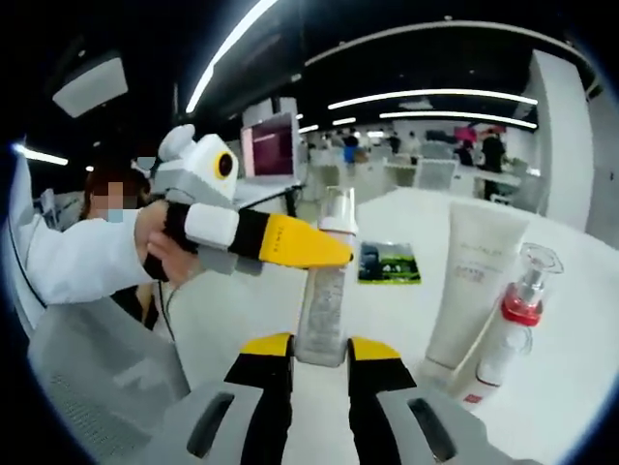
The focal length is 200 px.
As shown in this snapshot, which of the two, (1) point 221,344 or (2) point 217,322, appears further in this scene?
(2) point 217,322

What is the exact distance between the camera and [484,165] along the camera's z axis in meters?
2.366

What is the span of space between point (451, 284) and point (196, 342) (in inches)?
13.19

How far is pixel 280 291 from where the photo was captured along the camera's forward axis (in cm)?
35.7

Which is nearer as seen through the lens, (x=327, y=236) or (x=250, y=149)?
(x=327, y=236)

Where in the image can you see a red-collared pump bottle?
(513, 325)

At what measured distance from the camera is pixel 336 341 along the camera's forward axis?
0.318 feet

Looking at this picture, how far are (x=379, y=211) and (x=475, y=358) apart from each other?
62.9cm

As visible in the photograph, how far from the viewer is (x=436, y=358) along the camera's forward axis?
15.7cm

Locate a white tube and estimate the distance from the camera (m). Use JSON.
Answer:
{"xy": [469, 281], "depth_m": 0.118}

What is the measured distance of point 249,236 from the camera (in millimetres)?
107

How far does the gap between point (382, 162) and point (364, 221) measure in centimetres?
227.0

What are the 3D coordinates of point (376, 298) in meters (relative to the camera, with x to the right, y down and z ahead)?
(0.085, 0.090, 0.310)

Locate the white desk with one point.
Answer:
(580, 291)

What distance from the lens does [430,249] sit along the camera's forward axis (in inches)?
16.76

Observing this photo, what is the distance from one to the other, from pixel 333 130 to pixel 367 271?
14.509ft

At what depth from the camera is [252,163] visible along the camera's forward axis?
2.435 feet

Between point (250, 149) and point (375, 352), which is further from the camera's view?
point (250, 149)

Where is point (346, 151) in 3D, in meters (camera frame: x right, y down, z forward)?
(0.360, -1.380, 2.899)

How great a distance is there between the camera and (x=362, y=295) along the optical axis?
322mm

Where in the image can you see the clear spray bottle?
(324, 291)
